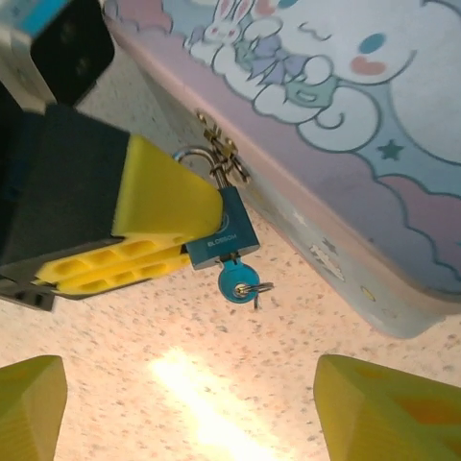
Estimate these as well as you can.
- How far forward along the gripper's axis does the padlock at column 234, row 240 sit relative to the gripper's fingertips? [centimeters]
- approximately 4.6 cm
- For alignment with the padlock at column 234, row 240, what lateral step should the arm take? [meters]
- right: 0.016 m
